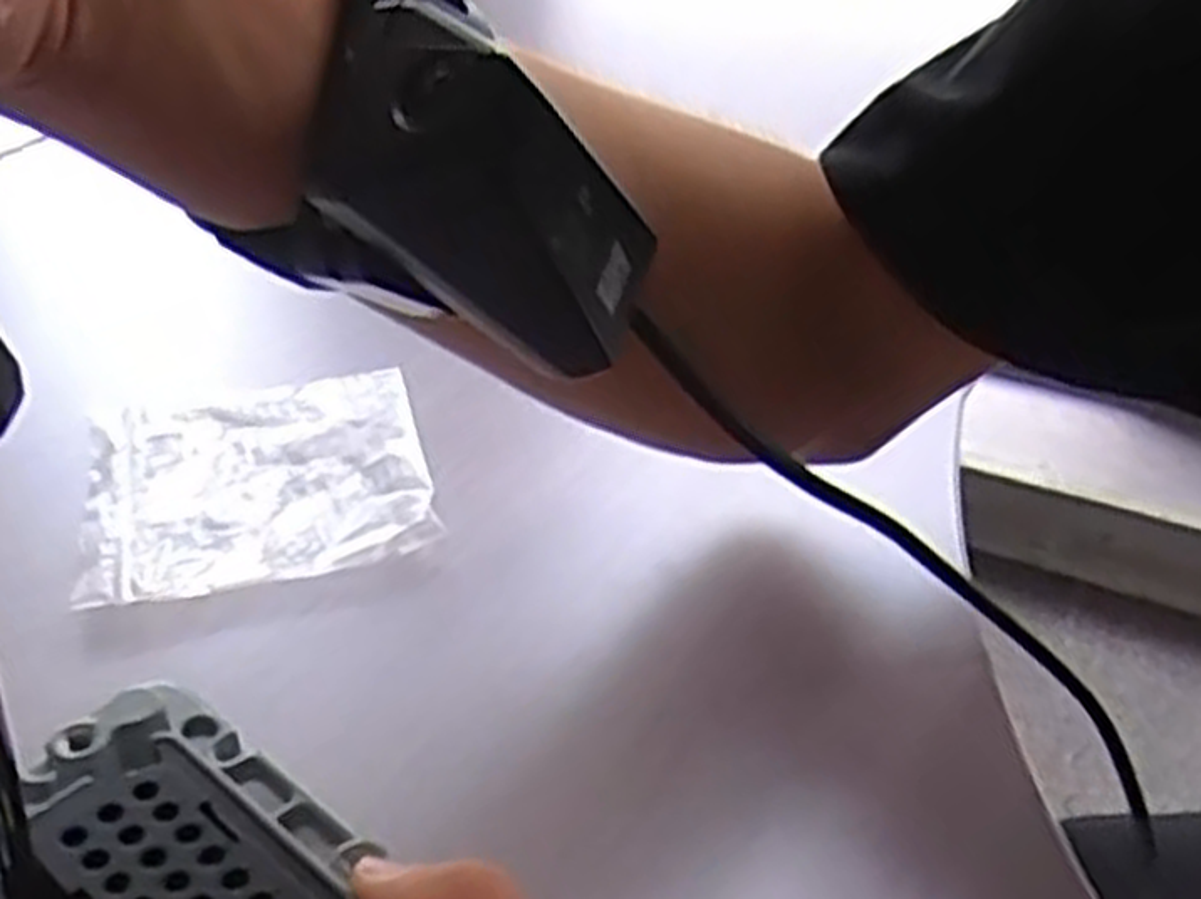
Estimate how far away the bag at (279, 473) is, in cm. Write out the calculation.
Endpoints: (78, 537), (434, 483)
Actual span ≈ 11.2 cm
Apparent span = sqrt((434 - 78)^2 + (537 - 483)^2) = 360 px
Focal length ≈ 1290 px
Depth = focal length * actual span / apparent span = 1290 * 11.2 / 360 = 40.1 cm
